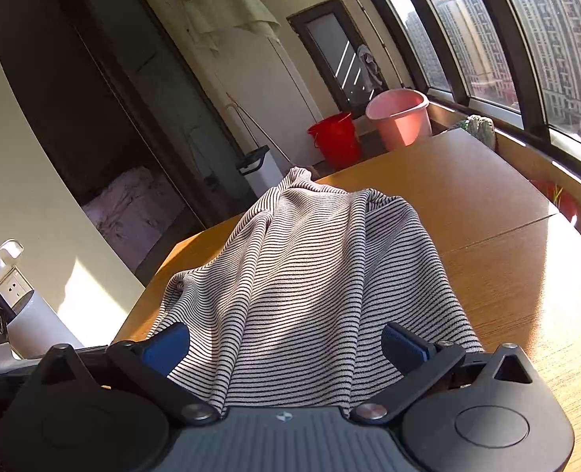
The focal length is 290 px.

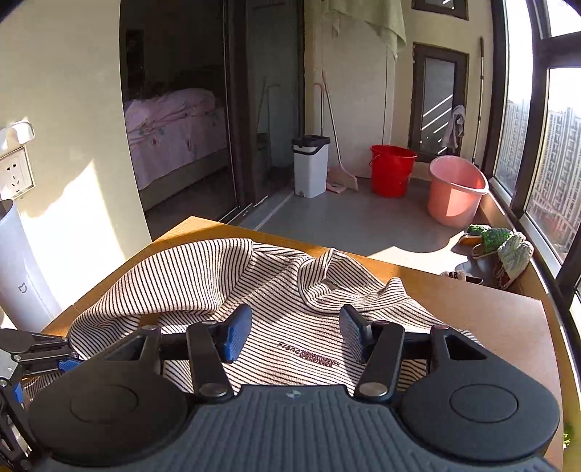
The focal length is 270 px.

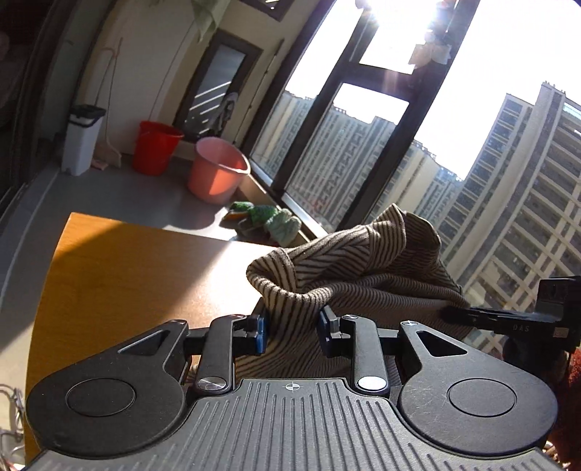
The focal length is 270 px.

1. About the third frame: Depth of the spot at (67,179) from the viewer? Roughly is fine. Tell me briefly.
114 centimetres, roughly.
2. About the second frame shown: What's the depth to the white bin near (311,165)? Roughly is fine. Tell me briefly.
169 centimetres or so.
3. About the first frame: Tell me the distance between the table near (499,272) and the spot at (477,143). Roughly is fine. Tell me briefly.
About 23 centimetres apart.
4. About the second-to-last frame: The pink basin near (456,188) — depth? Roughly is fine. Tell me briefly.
136 centimetres, roughly.
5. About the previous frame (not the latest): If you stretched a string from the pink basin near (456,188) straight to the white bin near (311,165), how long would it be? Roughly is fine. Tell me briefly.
It comes to 92 centimetres.
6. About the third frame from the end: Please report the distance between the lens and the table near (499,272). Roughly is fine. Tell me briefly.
The table near (499,272) sits about 17 centimetres away.
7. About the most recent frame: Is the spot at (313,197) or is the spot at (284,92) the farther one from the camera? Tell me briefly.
The spot at (284,92) is further.
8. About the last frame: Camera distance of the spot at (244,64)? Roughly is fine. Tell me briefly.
Roughly 186 centimetres.
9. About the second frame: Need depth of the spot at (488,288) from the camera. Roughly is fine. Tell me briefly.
Maybe 29 centimetres.
